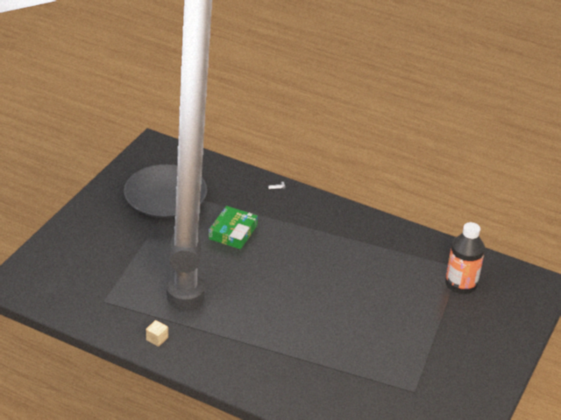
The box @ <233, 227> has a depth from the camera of 2.40 m.
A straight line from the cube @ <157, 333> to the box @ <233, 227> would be 0.33 m long.
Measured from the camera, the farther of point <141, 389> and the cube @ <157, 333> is point <141, 389>.
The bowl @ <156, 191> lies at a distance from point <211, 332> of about 0.43 m.
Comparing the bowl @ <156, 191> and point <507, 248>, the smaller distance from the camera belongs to the bowl @ <156, 191>.
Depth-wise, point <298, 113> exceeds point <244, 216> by 1.93 m.
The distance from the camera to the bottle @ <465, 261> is 2.26 m.
